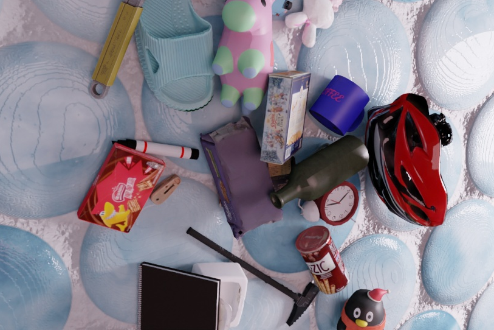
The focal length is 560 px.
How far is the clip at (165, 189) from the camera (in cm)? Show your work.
Opposite edges: (152, 202), (178, 175)
Actual size parallel to the image plane ≈ 6.2 cm
Apparent size = √((178 - 152)² + (202 - 175)²) = 37 px
Depth = focal length × actual size / apparent size = 560 × 6.2 / 37 = 93.8 cm
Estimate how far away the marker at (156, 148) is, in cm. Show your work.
Opposite edges: (113, 142), (199, 154)
Actual size parallel to the image plane ≈ 14.2 cm
Apparent size = √((199 - 113)² + (154 - 142)²) = 87 px
Depth = focal length × actual size / apparent size = 560 × 14.2 / 87 = 91.4 cm
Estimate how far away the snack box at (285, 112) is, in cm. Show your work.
Opposite edges: (290, 71), (279, 164)
Actual size parallel to the image plane ≈ 16.2 cm
Apparent size = √((290 - 279)² + (164 - 71)²) = 94 px
Depth = focal length × actual size / apparent size = 560 × 16.2 / 94 = 96.5 cm
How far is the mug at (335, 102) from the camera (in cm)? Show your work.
Opposite edges: (358, 85), (325, 129)
Actual size parallel to the image plane ≈ 10.4 cm
Apparent size = √((358 - 325)² + (129 - 85)²) = 55 px
Depth = focal length × actual size / apparent size = 560 × 10.4 / 55 = 105.9 cm
